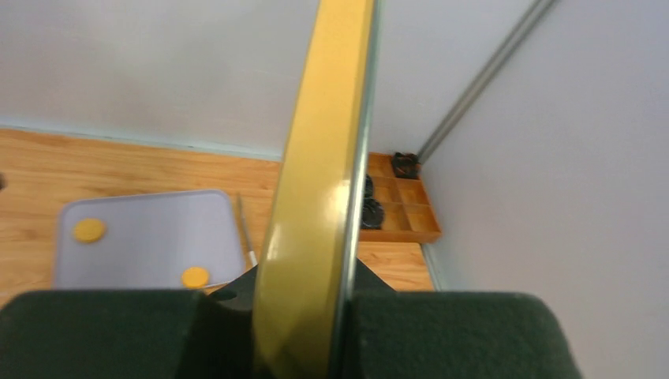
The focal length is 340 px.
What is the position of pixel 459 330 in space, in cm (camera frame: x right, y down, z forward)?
(1.2, 1.3, 3.1)

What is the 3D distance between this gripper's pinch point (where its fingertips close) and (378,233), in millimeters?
666

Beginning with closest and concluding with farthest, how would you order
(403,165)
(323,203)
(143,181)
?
(323,203)
(143,181)
(403,165)

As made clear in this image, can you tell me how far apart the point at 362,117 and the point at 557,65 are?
0.740 metres

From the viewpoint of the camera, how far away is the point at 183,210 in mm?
711

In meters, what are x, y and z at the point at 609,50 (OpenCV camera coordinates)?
(0.459, -0.227, 0.555)

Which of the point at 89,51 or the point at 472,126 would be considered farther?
the point at 472,126

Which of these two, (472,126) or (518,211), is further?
(472,126)

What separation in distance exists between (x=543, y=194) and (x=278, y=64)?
1.917 ft

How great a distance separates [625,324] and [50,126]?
1123 millimetres

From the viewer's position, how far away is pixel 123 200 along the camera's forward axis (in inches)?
26.72

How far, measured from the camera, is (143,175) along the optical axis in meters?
0.733

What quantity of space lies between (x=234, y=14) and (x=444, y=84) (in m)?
0.494

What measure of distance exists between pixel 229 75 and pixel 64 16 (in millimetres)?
279

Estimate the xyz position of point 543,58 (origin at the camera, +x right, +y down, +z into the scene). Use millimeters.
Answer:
(418, -254, 664)

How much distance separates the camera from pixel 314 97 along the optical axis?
70 mm

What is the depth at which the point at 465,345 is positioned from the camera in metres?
0.031

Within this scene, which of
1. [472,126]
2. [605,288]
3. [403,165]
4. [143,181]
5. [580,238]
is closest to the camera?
[605,288]

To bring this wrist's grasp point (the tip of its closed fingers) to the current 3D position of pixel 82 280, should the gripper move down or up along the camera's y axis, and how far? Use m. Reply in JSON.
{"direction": "down", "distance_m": 0.138}

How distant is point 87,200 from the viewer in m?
0.656

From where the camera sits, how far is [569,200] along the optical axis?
1.960 ft

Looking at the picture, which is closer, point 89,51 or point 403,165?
point 89,51

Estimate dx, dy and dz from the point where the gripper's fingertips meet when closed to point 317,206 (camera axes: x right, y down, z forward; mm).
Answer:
(3, -16, -89)

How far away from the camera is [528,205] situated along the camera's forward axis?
66.9 centimetres

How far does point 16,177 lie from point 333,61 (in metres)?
0.826

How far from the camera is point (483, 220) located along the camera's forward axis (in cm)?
77.2

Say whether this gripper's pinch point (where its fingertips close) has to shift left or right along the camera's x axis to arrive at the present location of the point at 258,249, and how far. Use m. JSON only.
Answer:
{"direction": "left", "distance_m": 0.148}
